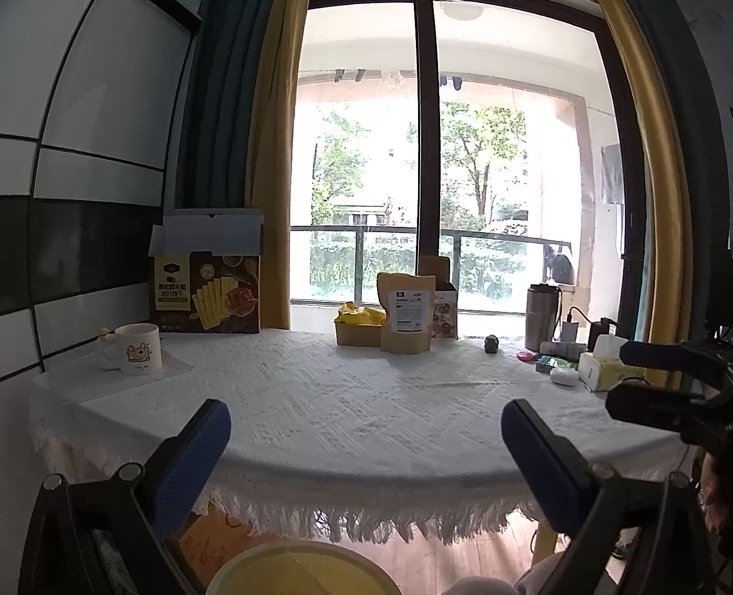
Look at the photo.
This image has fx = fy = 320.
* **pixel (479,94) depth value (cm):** 200.9
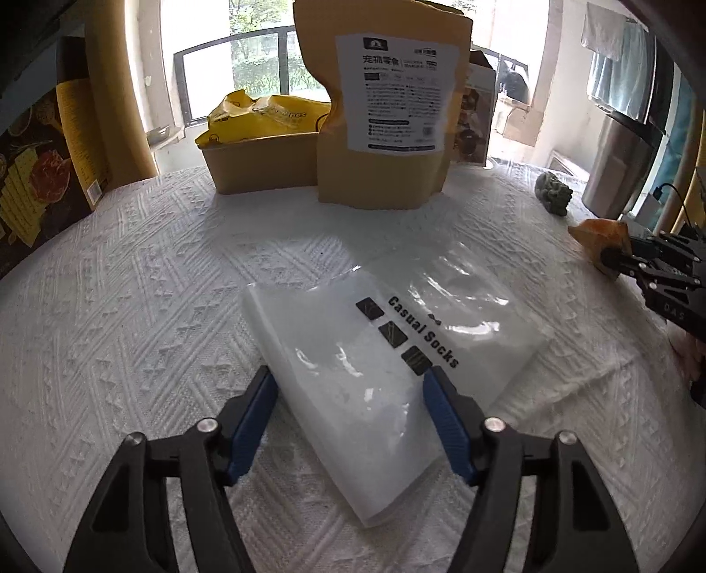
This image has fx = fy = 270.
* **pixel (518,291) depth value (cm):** 16.2
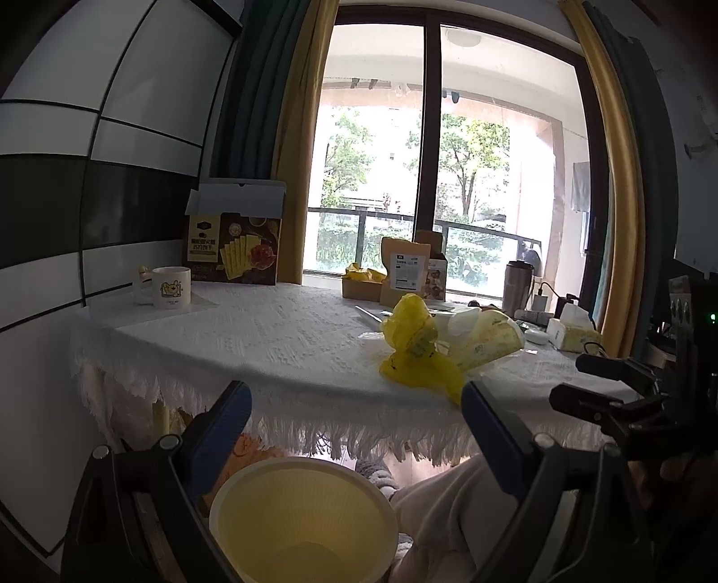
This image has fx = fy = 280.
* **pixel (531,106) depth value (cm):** 166.3
